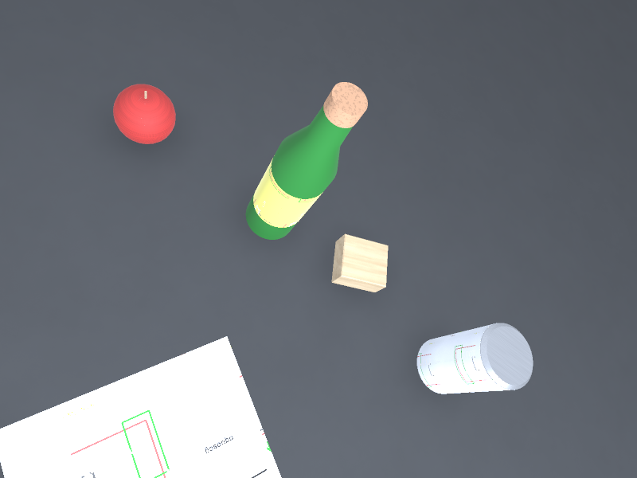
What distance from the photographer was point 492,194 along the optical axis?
2.247 ft

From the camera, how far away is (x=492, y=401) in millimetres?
554

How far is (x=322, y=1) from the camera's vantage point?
2.290 feet

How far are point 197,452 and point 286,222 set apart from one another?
24.2 centimetres

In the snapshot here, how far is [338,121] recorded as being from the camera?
333mm

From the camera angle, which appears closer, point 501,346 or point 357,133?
point 501,346

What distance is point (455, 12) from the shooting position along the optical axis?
82.0 centimetres

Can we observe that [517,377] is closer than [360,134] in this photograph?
Yes

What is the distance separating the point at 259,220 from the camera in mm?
485

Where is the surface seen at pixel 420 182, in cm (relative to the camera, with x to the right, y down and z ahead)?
(15.0, -8.3, 63.9)

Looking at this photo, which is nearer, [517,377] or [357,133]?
[517,377]

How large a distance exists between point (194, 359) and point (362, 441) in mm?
203

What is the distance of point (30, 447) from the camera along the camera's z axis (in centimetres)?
37.1

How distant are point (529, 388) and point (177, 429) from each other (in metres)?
0.45

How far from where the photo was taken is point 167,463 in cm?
40.3

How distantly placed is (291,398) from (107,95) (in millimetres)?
405

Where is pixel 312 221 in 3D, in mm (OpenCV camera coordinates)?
(-8, -23, 550)
